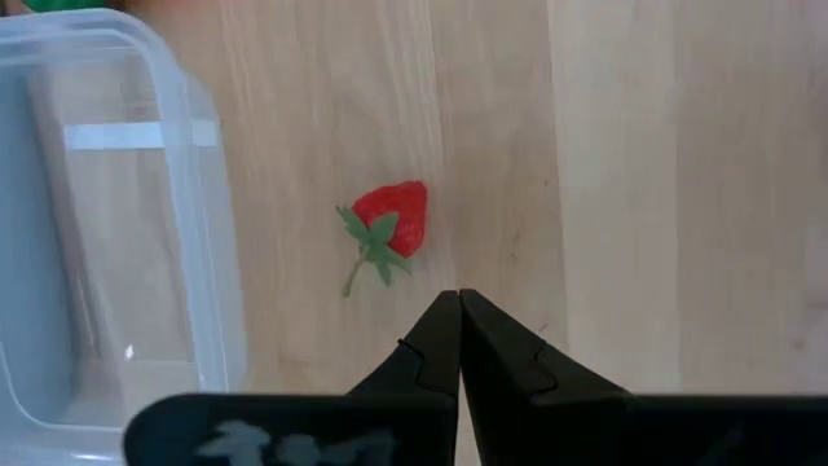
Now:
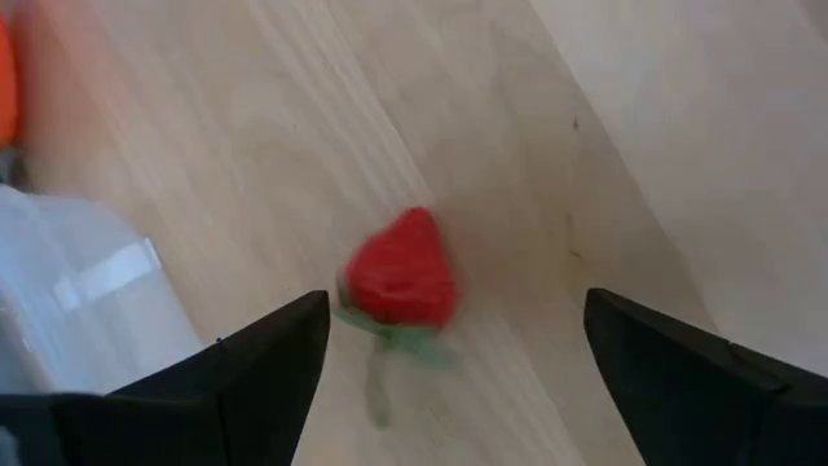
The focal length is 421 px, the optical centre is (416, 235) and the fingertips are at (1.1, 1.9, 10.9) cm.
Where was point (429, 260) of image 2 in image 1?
[415, 216]
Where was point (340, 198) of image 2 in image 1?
[382, 155]
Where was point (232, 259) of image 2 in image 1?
[284, 165]
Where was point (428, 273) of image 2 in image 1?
[411, 224]
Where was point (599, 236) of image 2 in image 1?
[530, 251]
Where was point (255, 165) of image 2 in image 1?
[332, 108]
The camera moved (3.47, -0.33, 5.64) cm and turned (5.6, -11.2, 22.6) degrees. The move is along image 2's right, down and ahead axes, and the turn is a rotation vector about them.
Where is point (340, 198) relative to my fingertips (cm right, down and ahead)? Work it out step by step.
Match in image 1: (382, 155)
Lens distortion: small
Corrected for the turn = (382, 155) rotated by (-5.6, 11.2, -22.6) degrees = (443, 199)
Disparity in x = 443 - 340 = 103 px
Pixels from centre = 443 - 416 = 27 px
Depth = (focal length * move right - pixels from centre * move ahead) / disparity = (421 * 3.47 - 27 * 5.64) / 103 = (1460.87 - 152.28) / 103 = 1308.59 / 103 = 12.7 cm
Right of the camera = (x - centre x) * depth / focal length = (340 - 416) * 12.7 / 421 = -2.3 cm
Down from the camera = (y - centre y) * depth / focal length = (198 - 235) * 12.7 / 421 = -1.1 cm
From the fingertips = (right, down, depth) - fingertips = (-2.3, -1.1, 12.7) - (1.1, 1.9, 10.9) = (-3.4, -3.0, 1.8) cm
Would closing now pinch that exact spot? no
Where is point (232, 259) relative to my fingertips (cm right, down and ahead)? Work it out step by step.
Match in image 1: (284, 165)
Lens distortion: small
Corrected for the turn = (284, 165) rotated by (-5.6, 11.2, -22.6) degrees = (361, 246)
Disparity in x = 361 - 232 = 129 px
Pixels from centre = 361 - 416 = -55 px
Depth = (focal length * move right - pixels from centre * move ahead) / disparity = (421 * 3.47 - (-55) * 5.64) / 129 = (1460.87 - (-310.2)) / 129 = 1771.07 / 129 = 13.7 cm
Right of the camera = (x - centre x) * depth / focal length = (232 - 416) * 13.7 / 421 = -6.0 cm
Down from the camera = (y - centre y) * depth / focal length = (259 - 235) * 13.7 / 421 = 0.8 cm
From the fingertips = (right, down, depth) - fingertips = (-6.0, 0.8, 13.7) - (1.1, 1.9, 10.9) = (-7.1, -1.1, 2.8) cm
Would closing now pinch that exact spot? no
